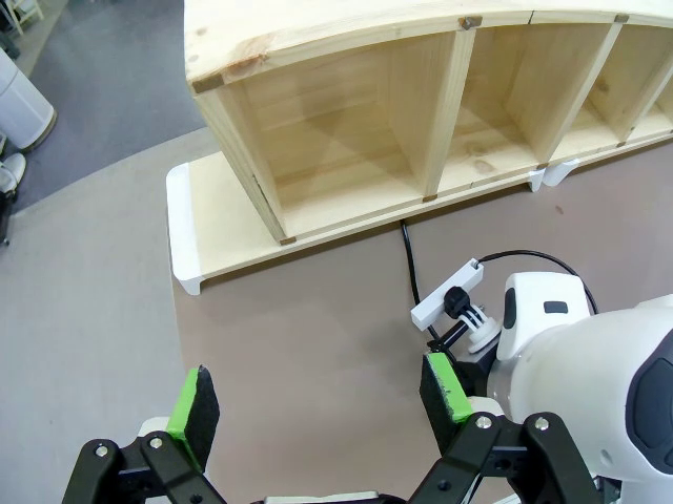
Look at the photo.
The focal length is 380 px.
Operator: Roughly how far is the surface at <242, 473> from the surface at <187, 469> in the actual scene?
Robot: 0.434 m.
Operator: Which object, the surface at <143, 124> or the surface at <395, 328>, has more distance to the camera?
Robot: The surface at <143, 124>.
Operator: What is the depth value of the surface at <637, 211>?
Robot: 0.510 m.
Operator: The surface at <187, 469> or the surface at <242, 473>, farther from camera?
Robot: The surface at <242, 473>.
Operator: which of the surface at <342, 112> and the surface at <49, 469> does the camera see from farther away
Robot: The surface at <49, 469>.
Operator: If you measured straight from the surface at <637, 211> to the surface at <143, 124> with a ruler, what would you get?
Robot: 2.025 m.
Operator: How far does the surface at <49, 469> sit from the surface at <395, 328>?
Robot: 1.517 m.
